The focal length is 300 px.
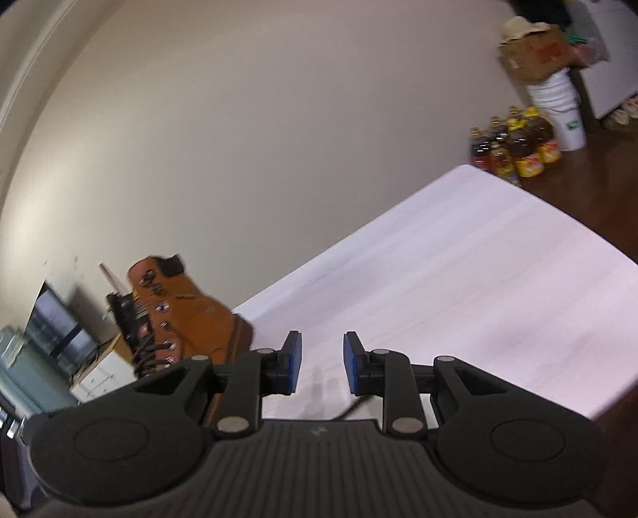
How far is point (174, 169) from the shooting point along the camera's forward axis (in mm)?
1525

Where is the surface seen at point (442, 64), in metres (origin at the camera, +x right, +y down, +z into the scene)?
(0.701, -1.189, 1.277)

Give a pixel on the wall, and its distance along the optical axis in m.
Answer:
(259, 140), 1.497 m

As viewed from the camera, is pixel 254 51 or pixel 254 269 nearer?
pixel 254 51

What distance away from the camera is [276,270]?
6.216 ft

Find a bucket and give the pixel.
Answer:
(562,112)

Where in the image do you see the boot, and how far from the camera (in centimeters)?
[188, 315], 33.0 centimeters

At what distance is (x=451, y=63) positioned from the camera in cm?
126.7

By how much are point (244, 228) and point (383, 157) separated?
3.016ft

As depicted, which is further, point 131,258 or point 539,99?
point 131,258

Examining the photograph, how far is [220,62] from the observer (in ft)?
4.089

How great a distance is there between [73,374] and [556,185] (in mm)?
4093

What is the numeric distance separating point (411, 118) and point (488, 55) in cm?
70.3

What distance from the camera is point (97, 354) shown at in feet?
6.272

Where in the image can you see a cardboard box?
[534, 52]

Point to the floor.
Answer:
[598,187]

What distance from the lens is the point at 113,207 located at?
1.581 metres

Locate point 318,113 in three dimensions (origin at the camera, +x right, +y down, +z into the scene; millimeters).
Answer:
(-3, -864, 1443)

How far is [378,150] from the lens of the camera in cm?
155.9

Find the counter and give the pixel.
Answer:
(459,287)

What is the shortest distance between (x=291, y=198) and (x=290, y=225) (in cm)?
16.5

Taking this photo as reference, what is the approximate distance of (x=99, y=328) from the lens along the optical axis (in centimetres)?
202.7
